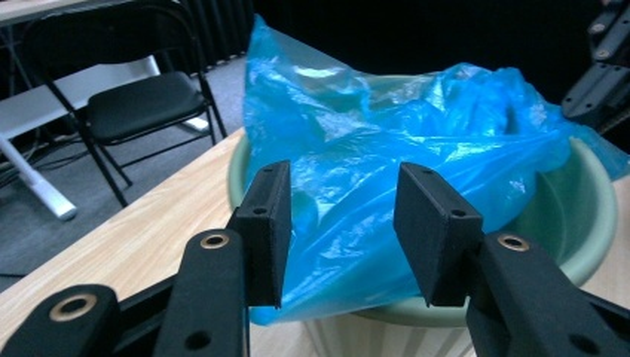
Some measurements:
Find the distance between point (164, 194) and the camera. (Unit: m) Approx. 0.493 m.
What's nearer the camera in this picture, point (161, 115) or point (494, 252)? Point (494, 252).
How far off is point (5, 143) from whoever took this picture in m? Approx. 1.375 m.
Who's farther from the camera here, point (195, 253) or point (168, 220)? Point (168, 220).
